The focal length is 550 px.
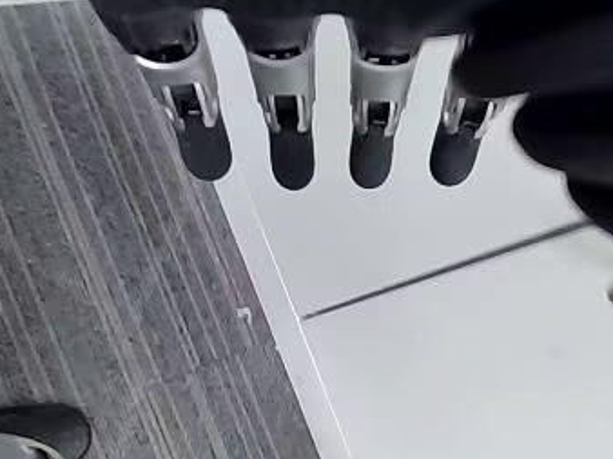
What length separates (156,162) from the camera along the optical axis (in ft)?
2.097

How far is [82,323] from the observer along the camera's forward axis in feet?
1.924

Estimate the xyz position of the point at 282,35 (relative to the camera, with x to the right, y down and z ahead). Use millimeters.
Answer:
(-4, -39, 113)

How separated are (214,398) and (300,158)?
0.505 metres

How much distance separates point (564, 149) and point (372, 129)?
7.7cm

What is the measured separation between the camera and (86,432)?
1.854 feet

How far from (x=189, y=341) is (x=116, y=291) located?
0.092m

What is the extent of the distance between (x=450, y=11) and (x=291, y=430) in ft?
2.056

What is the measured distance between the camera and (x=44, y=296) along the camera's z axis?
0.579m

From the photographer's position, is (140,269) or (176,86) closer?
(176,86)

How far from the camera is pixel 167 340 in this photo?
0.611 m

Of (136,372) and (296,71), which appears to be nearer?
(296,71)

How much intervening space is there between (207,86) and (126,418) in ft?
1.726

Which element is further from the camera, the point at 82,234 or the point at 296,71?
the point at 82,234

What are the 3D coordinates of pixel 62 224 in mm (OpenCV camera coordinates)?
(-245, -6, 597)

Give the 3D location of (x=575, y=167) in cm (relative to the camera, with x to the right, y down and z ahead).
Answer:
(4.1, -1.0, 7.8)

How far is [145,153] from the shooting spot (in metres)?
0.637

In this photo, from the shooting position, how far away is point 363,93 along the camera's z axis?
143 mm

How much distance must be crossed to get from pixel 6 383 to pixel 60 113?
0.901ft

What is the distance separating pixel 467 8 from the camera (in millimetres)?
66

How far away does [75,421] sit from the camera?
563 millimetres
